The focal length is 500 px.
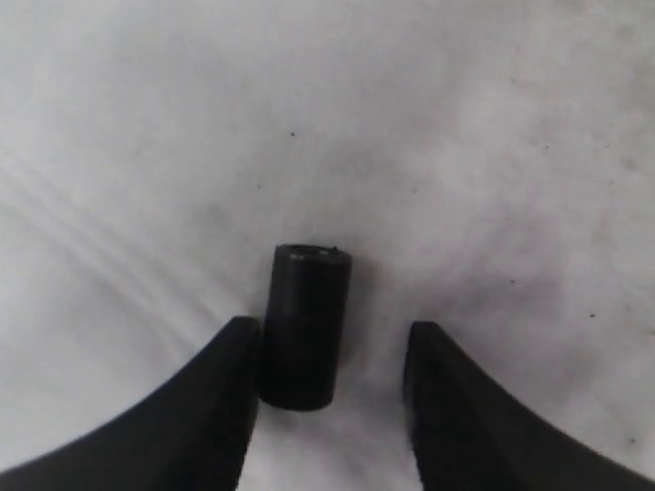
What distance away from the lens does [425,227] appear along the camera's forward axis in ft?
0.382

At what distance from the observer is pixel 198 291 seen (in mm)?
119

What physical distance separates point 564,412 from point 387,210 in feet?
0.209

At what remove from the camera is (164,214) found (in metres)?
0.117

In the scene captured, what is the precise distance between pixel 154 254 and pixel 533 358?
0.092m

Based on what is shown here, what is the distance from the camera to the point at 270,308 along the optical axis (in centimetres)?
10.9

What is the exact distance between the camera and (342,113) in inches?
4.50

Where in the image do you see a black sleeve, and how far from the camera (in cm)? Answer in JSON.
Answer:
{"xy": [303, 324], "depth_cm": 10.5}

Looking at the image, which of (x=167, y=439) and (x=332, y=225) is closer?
(x=167, y=439)

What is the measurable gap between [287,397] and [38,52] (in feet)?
0.307

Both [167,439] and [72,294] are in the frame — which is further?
[72,294]

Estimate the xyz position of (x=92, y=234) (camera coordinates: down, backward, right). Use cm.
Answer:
(0.3, -11.8, -5.4)

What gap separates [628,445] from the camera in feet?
0.397

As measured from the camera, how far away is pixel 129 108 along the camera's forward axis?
11.5 cm

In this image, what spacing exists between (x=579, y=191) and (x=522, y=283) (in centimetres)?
2.4

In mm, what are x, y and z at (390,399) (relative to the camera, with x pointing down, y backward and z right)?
(42, -120, 15)

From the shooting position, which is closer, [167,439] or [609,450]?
[167,439]

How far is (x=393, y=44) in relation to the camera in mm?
113
